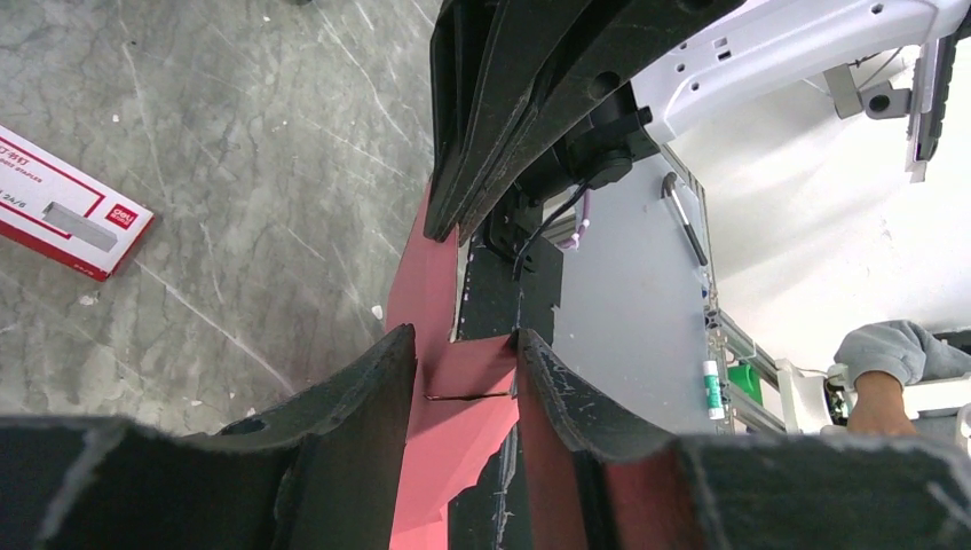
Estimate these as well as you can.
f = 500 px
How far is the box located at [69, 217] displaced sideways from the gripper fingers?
left: 0.180 m

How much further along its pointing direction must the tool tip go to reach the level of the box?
0.077 m

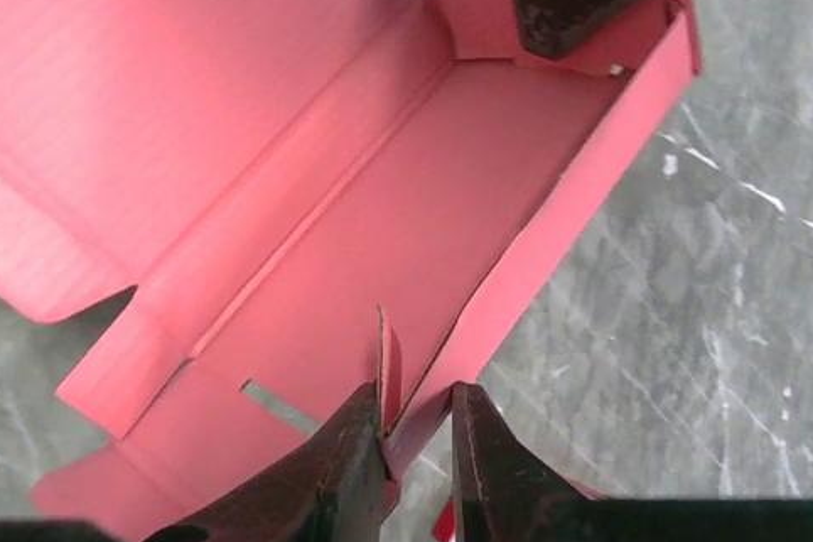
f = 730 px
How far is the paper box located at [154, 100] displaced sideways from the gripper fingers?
left: 0.065 m

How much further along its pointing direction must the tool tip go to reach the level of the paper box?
0.068 m

